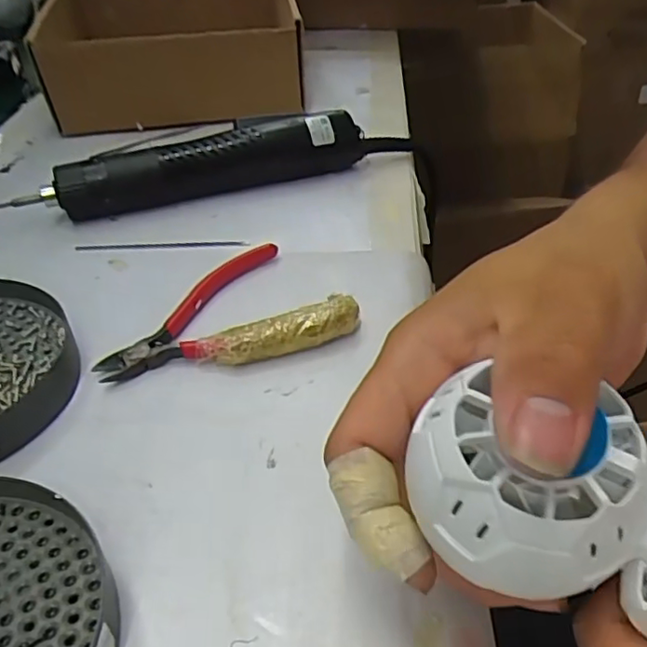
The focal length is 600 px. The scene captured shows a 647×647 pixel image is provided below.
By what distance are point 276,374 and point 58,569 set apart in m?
0.118

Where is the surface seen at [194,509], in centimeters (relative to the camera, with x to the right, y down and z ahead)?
(-4.8, 7.0, 22.8)

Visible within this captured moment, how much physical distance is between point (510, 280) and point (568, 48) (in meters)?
1.348

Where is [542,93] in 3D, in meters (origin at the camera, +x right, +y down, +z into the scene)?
(0.459, -0.479, 1.266)

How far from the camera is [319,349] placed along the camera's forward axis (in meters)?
0.291

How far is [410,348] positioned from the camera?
179 mm

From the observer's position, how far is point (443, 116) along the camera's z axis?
46.96 inches

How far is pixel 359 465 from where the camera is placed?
171mm

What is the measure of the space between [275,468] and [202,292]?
119mm

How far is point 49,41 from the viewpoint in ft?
1.507

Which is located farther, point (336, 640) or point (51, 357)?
point (51, 357)

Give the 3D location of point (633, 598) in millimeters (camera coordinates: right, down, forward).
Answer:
(76, 68, 141)

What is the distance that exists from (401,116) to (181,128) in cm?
31.3

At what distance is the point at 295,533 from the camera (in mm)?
213

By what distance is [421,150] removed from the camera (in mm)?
1242

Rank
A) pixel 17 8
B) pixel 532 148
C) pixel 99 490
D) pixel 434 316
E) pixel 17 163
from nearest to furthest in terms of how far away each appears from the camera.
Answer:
pixel 434 316
pixel 99 490
pixel 17 163
pixel 17 8
pixel 532 148

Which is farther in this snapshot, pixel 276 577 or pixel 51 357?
pixel 51 357

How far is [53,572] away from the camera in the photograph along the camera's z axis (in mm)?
200

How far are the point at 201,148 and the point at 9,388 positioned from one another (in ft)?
0.653

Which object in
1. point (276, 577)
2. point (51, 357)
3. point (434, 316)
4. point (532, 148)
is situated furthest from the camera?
point (532, 148)

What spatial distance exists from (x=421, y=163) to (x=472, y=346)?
1.169m

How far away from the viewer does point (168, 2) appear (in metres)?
0.605
